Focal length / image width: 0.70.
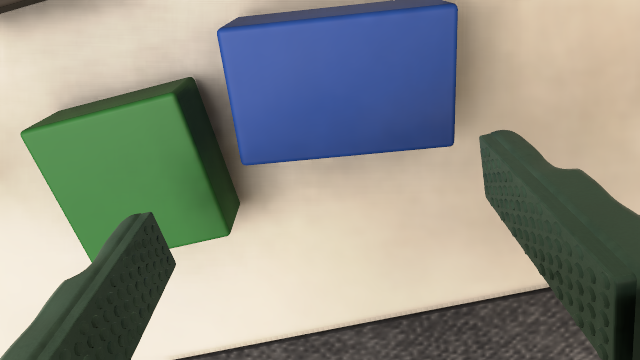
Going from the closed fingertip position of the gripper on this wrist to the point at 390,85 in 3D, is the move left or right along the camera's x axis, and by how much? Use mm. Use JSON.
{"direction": "right", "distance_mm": 25}

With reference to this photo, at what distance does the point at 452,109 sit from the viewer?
161 millimetres

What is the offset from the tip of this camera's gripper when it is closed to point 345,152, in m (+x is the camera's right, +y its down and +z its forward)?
(0.010, -0.018, 0.022)

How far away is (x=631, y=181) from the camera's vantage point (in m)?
0.22

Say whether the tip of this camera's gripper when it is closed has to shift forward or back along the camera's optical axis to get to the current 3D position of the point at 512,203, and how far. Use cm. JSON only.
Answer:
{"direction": "back", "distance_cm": 2.9}

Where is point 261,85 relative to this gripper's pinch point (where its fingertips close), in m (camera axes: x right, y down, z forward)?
(-0.019, -0.041, 0.011)

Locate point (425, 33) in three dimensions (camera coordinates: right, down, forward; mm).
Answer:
(35, -48, 150)

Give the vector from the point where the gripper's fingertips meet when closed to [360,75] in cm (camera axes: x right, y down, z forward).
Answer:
(1.5, -4.4, 1.0)

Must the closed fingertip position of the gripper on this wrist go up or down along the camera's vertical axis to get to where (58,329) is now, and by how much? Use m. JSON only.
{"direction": "down", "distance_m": 0.025}

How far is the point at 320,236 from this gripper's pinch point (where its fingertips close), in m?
0.09

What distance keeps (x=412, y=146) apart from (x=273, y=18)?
0.07 m

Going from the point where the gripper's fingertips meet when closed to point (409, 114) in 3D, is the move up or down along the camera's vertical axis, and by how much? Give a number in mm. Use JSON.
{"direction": "up", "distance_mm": 31}

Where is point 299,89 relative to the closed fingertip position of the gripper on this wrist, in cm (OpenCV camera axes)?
(-0.6, -3.9, 1.2)

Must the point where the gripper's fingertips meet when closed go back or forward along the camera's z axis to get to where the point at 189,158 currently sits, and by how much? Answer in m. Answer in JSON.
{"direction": "forward", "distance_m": 0.033}

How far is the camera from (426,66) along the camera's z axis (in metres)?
0.15

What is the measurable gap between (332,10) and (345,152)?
5.2 centimetres

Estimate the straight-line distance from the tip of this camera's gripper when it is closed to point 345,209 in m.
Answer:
0.08

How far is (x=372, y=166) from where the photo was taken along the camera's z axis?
214 millimetres

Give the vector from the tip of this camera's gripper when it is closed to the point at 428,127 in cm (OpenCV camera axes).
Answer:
(4.0, -2.7, 1.8)

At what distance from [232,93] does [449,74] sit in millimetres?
75
